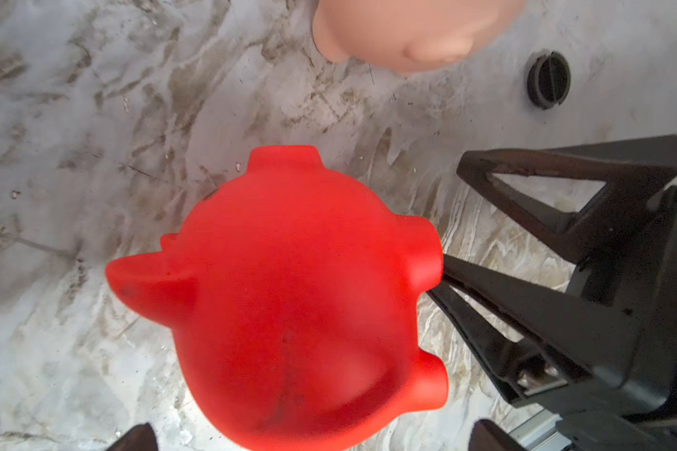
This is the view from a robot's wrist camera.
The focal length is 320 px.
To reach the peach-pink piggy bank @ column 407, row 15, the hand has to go right.
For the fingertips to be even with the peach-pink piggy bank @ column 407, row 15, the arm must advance 9 cm.
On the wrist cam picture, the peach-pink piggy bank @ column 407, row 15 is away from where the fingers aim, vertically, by 11 cm up.
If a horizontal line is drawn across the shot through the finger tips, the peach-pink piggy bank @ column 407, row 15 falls above it.
